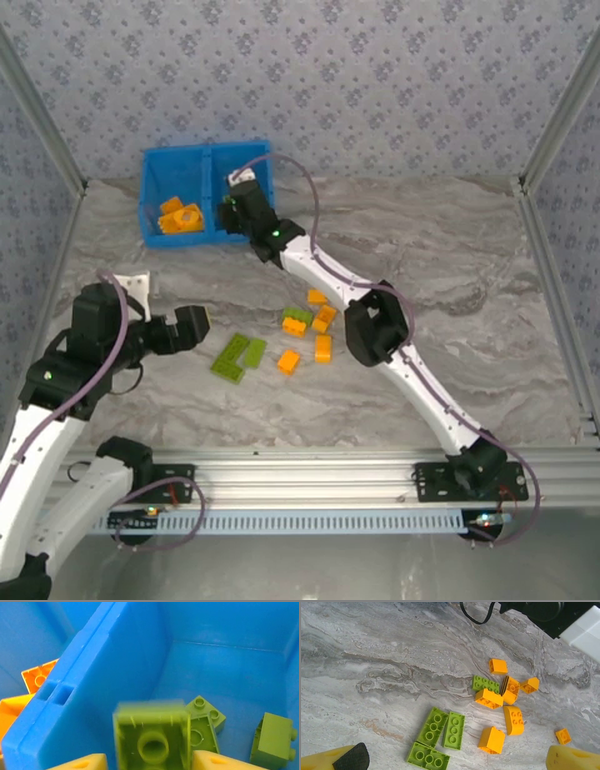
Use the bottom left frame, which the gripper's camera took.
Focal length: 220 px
Q1. Which way to the bright blue bin located at <96, 633> from the tool tip, left or right?
A1. left

Q2. From the end effector's own viewpoint, up or down to point at the bright blue bin located at <96, 633>?
A2. up

Q3. Approach-axis distance from fingertips to the bright blue bin located at <96, 633>, please.
A3. 7 cm

